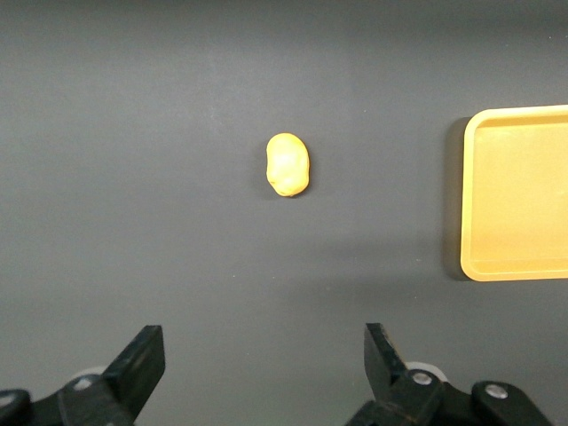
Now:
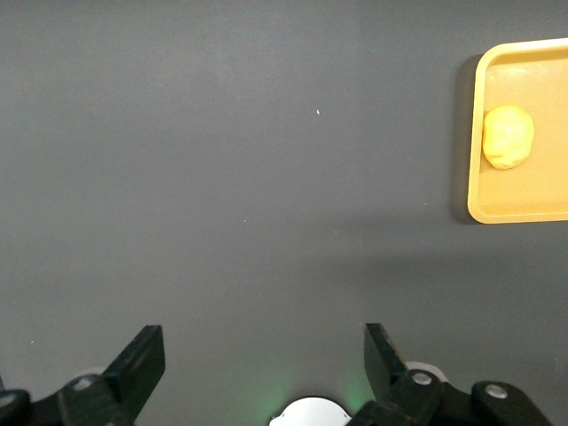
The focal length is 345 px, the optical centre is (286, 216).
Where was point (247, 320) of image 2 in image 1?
[234, 381]
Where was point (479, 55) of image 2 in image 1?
[467, 118]
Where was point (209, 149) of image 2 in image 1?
[199, 203]
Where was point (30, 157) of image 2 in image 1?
[9, 207]
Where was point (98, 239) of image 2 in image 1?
[77, 293]
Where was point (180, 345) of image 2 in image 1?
[161, 409]
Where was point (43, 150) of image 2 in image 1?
[23, 200]
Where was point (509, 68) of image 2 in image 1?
[495, 131]
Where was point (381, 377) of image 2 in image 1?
on the gripper
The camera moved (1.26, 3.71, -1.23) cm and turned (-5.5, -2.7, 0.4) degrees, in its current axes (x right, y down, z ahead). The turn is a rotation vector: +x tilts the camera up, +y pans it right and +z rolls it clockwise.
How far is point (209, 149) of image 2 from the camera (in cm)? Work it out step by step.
Same point in image 1: (199, 203)
Lens distortion: small
With the camera's turn undone = (199, 203) rotated by (5.5, 2.7, -0.4) degrees = (215, 170)
Shift in y = 170 - 149 = 21 px
Pixels from centre = 170 - 216 = -46 px
Depth = (focal length · move down - pixels from centre · move ahead) / shift = (345 · 3.71 - (-46) · (-1.23)) / 21 = (1279.95 - 56.58) / 21 = 1223.37 / 21 = 58.3 cm
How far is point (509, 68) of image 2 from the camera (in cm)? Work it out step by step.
Same point in image 1: (495, 131)
Lens distortion: small
With the camera's turn undone = (495, 131) rotated by (5.5, 2.7, -0.4) degrees = (524, 90)
Shift in y = 90 - 68 = 22 px
Pixels from centre = 90 - 216 = -126 px
Depth = (focal length · move down - pixels from centre · move ahead) / shift = (345 · 3.71 - (-126) · (-1.23)) / 22 = (1279.95 - 154.98) / 22 = 1124.97 / 22 = 51.1 cm
